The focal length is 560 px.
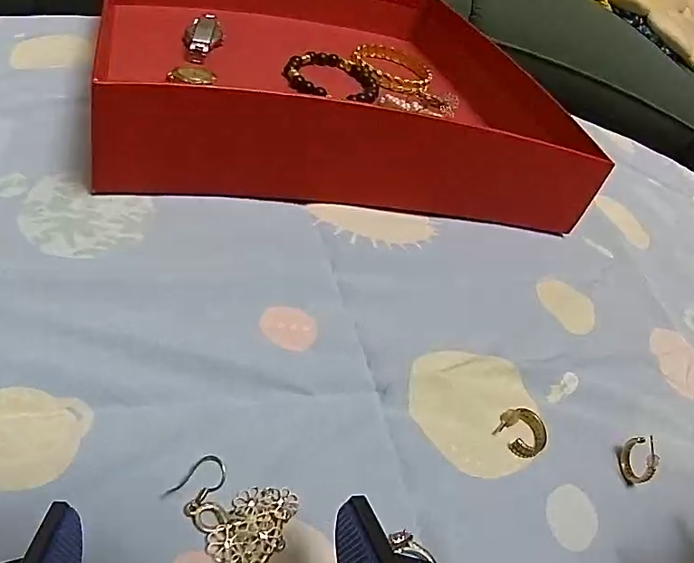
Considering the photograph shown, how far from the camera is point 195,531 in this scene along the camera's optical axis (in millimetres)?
126

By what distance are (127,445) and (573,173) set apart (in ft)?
0.75

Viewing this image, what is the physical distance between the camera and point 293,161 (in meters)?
0.21

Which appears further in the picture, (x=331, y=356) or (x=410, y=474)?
(x=331, y=356)

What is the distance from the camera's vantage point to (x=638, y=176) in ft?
1.37

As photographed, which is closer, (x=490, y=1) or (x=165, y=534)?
(x=165, y=534)

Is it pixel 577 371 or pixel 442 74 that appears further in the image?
pixel 442 74

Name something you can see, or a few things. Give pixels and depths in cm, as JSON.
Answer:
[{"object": "silver flower earring", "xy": [241, 532], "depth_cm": 13.0}, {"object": "watch", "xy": [205, 34], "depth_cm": 30.3}, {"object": "red tray", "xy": [336, 179], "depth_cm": 22.8}]

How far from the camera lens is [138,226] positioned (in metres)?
0.19

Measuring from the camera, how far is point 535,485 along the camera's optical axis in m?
0.17

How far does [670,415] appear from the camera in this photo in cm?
22.5

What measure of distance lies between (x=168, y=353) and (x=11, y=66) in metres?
0.22

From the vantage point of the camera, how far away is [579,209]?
277 mm

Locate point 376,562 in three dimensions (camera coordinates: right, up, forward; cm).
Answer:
(0.7, -4.9, 9.1)

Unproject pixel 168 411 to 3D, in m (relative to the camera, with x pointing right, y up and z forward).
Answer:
(-0.049, -0.036, 0.147)

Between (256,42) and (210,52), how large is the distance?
4.1 centimetres

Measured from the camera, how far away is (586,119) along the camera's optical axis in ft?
3.47

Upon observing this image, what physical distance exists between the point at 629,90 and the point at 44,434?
1.21m
